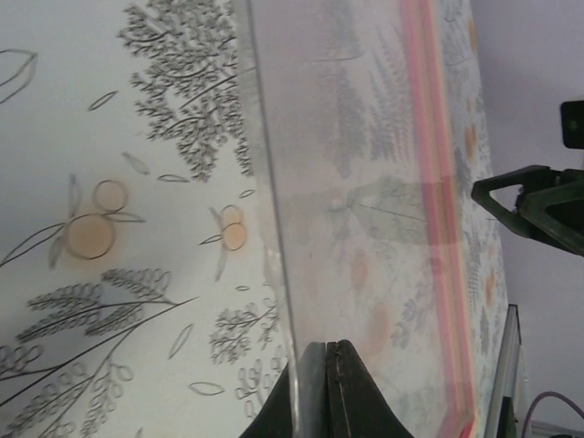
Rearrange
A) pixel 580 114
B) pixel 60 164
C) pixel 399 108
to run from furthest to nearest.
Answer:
pixel 580 114, pixel 399 108, pixel 60 164

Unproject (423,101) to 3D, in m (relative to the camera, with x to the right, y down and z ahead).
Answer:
(0.102, -0.091, 0.299)

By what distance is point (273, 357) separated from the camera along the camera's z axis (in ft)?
0.478

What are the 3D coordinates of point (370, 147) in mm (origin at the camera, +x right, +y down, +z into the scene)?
(45, -41, 225)

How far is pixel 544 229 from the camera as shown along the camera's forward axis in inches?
11.05

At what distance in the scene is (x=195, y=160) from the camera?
12.2cm

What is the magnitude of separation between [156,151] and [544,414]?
3.059ft

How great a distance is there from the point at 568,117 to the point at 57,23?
1.143 feet

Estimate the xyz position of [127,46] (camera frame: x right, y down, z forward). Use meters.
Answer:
(-0.043, -0.045, 0.106)

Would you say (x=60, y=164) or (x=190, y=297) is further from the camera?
(x=190, y=297)

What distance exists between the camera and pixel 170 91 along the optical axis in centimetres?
11.6

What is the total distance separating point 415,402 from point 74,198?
0.249 m

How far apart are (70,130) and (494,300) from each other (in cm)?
56.5

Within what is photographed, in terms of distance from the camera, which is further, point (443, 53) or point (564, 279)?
point (564, 279)

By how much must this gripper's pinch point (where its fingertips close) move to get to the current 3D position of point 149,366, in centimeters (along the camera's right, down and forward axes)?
(-4.5, 0.4, 1.1)

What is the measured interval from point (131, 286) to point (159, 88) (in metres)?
0.055

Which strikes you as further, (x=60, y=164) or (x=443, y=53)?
(x=443, y=53)

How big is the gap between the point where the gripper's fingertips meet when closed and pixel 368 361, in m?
0.124

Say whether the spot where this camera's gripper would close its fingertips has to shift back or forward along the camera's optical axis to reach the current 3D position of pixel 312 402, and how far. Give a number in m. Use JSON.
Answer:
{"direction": "back", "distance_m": 0.026}

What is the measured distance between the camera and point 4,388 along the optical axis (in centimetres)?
8.0

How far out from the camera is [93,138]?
0.319 feet

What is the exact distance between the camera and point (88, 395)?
0.093m

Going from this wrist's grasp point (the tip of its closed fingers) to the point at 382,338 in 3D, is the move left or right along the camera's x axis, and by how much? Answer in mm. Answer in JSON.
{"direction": "right", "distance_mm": 44}

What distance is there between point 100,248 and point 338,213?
117 millimetres

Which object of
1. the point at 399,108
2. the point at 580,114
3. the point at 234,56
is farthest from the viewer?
the point at 580,114

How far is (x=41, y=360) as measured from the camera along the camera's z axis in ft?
0.281

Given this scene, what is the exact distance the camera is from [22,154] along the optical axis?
0.279 feet
